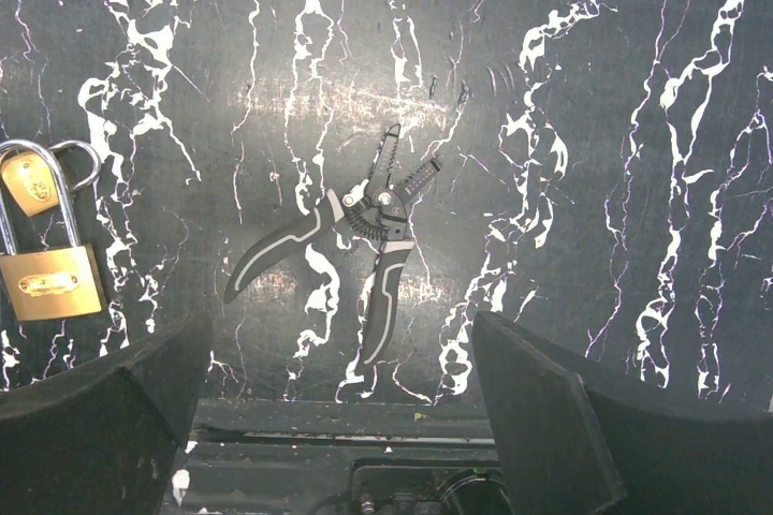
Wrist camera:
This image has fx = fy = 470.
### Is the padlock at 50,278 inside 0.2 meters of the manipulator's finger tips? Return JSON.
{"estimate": false}

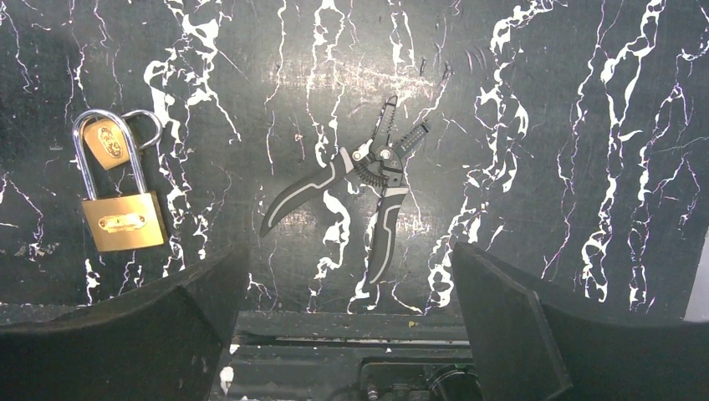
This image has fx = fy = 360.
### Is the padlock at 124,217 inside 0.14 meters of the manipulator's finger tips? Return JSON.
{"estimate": false}

